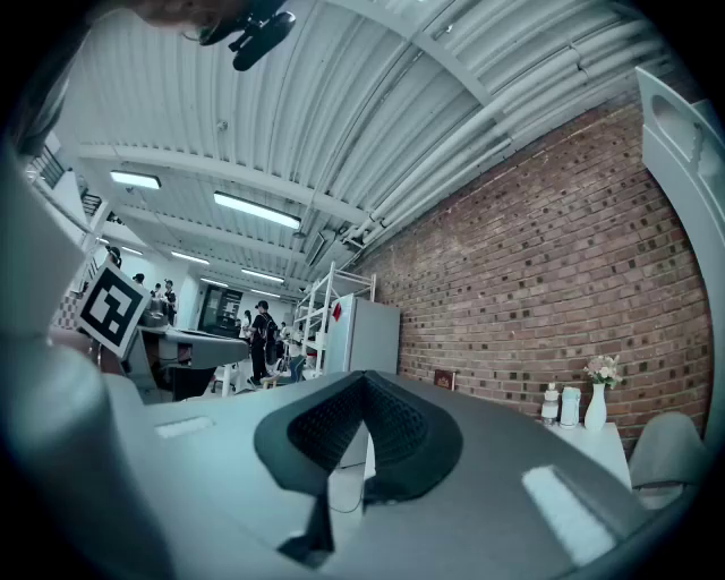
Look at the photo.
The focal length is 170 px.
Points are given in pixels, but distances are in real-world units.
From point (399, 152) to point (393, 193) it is 1.5 ft.
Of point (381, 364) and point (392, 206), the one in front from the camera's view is point (381, 364).
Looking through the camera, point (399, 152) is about 4.7 ft away.
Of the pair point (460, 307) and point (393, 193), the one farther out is point (393, 193).
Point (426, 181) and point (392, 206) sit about 1.7 ft from each other.
